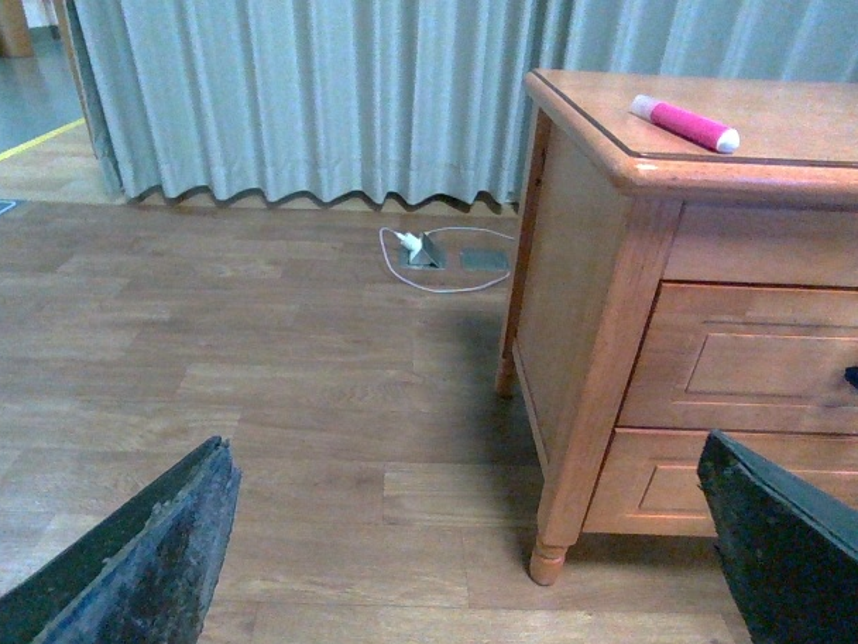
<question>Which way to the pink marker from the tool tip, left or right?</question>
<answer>right</answer>
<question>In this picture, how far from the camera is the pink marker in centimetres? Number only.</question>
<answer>38.1</answer>
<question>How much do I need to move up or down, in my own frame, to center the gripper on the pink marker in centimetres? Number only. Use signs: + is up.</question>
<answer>+0.4</answer>
